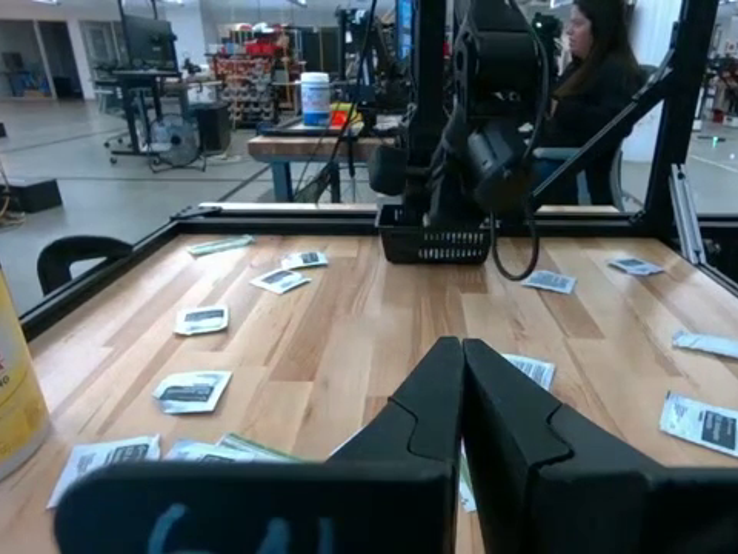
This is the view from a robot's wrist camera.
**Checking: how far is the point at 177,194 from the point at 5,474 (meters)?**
3.24 m

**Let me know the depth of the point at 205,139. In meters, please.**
4.24 m

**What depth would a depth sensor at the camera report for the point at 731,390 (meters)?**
0.37 m

